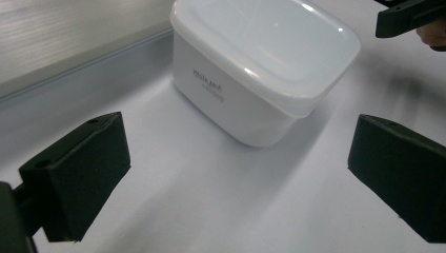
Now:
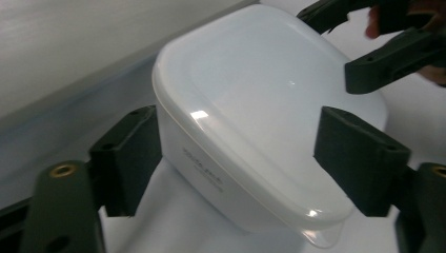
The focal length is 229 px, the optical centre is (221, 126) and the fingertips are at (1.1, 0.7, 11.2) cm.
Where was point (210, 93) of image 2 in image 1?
[214, 23]
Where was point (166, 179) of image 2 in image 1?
[177, 107]
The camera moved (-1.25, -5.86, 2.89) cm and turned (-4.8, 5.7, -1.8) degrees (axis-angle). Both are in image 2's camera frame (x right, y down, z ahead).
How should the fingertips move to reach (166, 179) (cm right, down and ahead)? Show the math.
Same point in image 1: (177, 107)
Lens distortion: small
Corrected for the turn = (177, 107) rotated by (4.8, -5.7, 1.8) degrees = (153, 85)
Shift in y = 85 - 179 = -94 px
Pixels from centre = 85 - 126 = -41 px
Depth = (focal length · move down - pixels from centre · move ahead) / shift = (229 · (-5.86) - (-41) · 2.89) / (-94) = (-1341.94 - (-118.49)) / (-94) = -1223.45 / (-94) = 13.0 cm
Right of the camera = (x - centre x) · depth / focal length = (166 - 221) · 13.0 / 229 = -3.1 cm
Down from the camera = (y - centre y) · depth / focal length = (179 - 126) · 13.0 / 229 = 3.0 cm
Offset = (right, down, depth) - fingertips = (-3.1, 3.0, 13.0) - (1.1, 0.7, 11.2) = (-4.2, 2.3, 1.8) cm
Between the fingers? no
